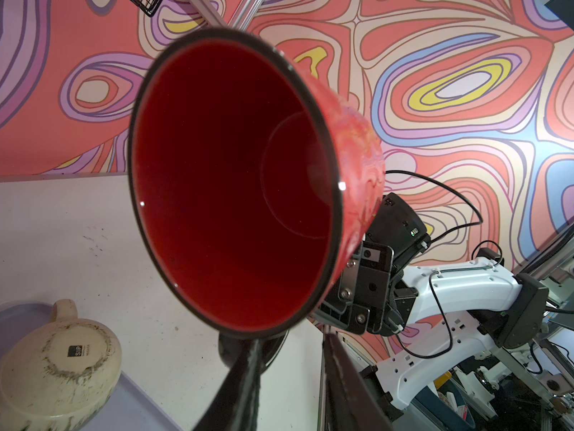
> To drag the overturned cream mug at (53,362) toward the centre of the photo, which way should it be pulled, right or left? Return JSON.
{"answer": "right"}
> Relative to the small black label at (79,350), is a leftward gripper move in the camera view a move toward or away from it? Return JSON.
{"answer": "toward"}
> Hand placement for shoving the overturned cream mug at (53,362) away from the gripper: right or left side of it, from the camera's view? Return JSON.
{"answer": "right"}
